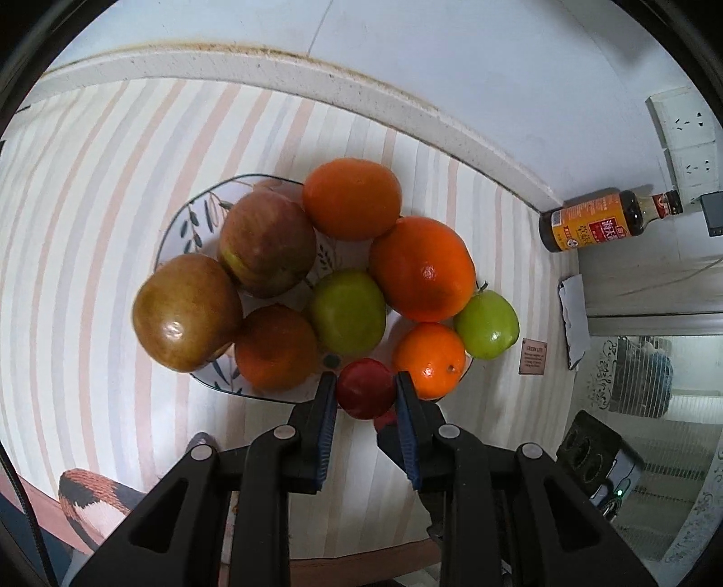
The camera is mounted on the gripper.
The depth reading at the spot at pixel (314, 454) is 2.8 in.
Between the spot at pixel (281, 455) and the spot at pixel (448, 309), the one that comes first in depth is the spot at pixel (281, 455).
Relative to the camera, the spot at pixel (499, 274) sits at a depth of 11.8 in.
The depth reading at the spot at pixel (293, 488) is 2.5 in.
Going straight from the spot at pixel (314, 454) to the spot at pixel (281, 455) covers 0.4 in.
